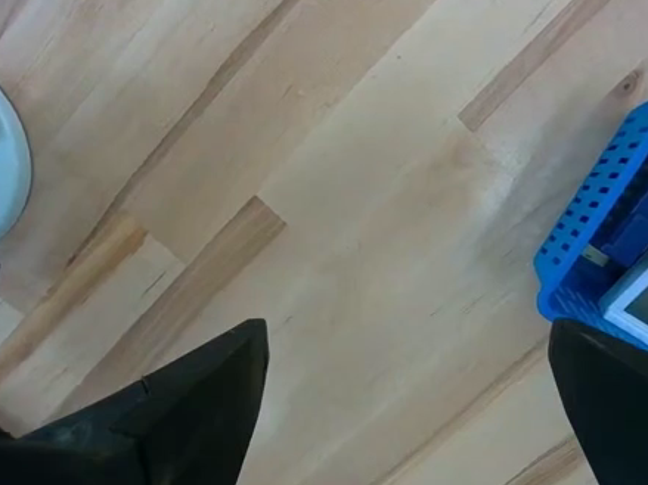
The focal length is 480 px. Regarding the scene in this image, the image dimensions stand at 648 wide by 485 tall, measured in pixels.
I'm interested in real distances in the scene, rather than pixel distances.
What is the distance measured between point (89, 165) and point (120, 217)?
0.029 m

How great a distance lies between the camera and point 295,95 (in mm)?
232

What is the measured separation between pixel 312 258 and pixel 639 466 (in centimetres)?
18.9

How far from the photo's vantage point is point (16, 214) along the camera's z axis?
25.2cm

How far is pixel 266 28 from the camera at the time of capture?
22.6cm

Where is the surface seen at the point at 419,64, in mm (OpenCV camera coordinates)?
(46, -84, 224)

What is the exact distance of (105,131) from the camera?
0.244 meters

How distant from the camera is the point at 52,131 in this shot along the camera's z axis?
0.246 metres

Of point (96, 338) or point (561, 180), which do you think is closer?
point (561, 180)

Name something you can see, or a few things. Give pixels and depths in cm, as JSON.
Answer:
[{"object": "blue tray", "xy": [631, 176], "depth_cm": 17.2}]

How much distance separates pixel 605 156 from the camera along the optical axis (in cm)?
21.2

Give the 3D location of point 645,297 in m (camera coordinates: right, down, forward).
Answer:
(0.148, 0.025, 0.205)

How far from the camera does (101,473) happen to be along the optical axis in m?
0.052

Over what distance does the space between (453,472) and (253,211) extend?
191mm

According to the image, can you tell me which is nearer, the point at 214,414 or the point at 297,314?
the point at 214,414

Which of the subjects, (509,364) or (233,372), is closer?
(233,372)

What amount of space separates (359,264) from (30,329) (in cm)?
18.4

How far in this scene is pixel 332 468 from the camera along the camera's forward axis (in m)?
0.279
